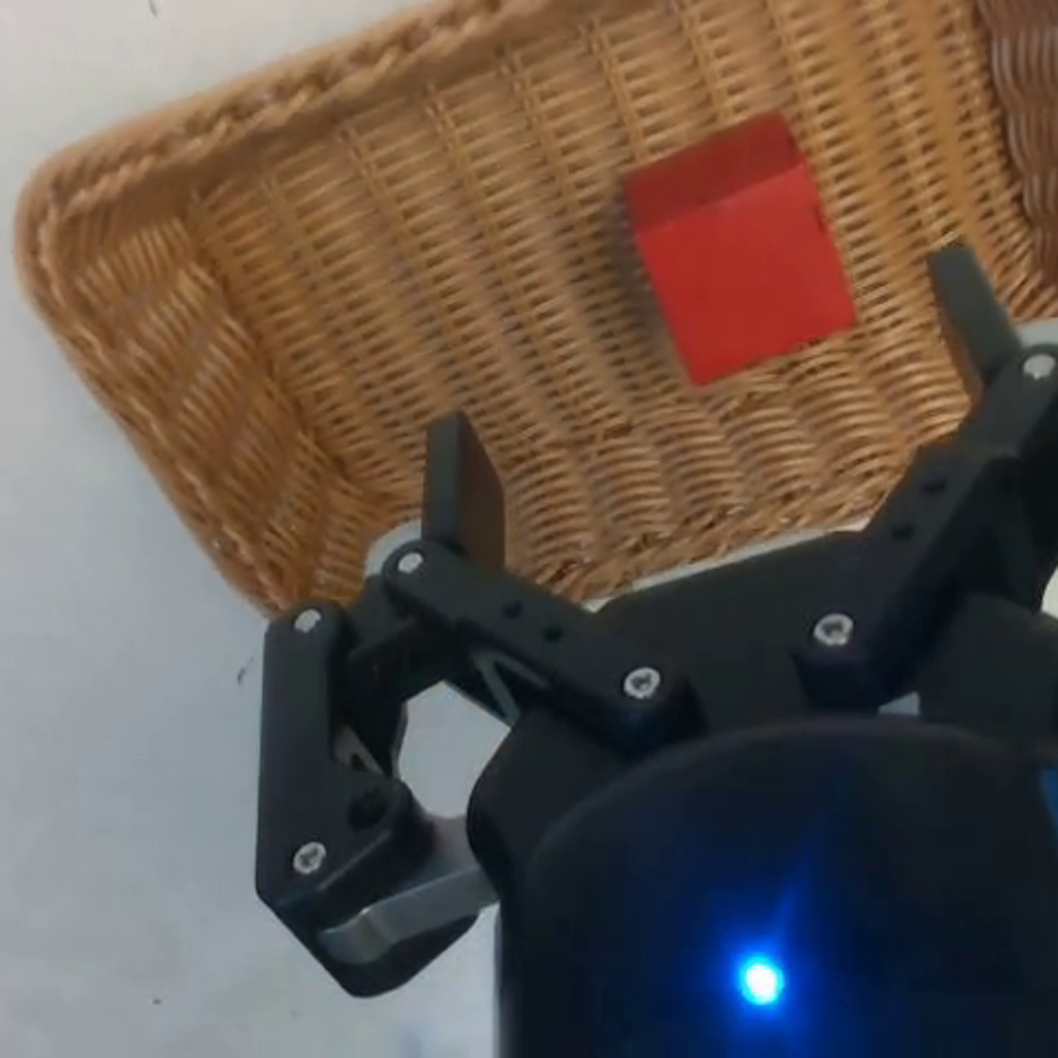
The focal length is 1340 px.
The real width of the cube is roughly 4.8 cm.
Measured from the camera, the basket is 40.5 cm away.
